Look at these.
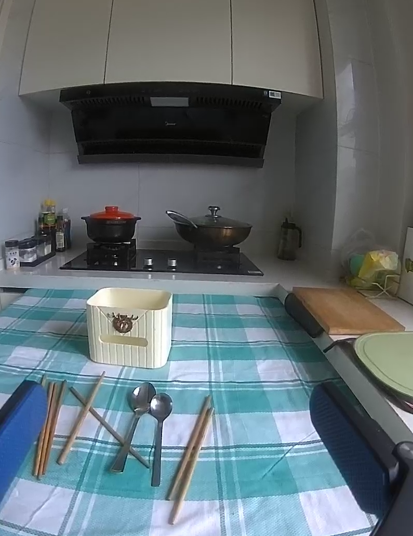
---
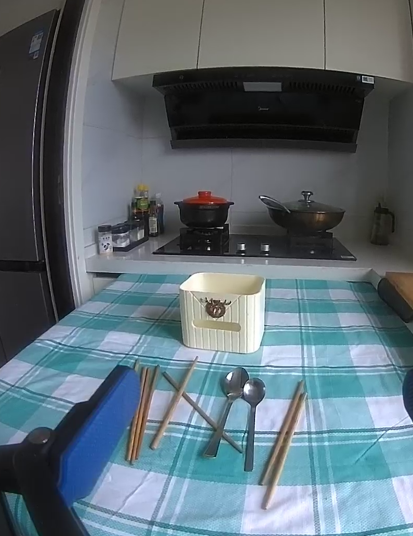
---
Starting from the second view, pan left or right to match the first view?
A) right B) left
A
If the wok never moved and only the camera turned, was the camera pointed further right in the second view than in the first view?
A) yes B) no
B
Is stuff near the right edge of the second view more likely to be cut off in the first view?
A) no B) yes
A
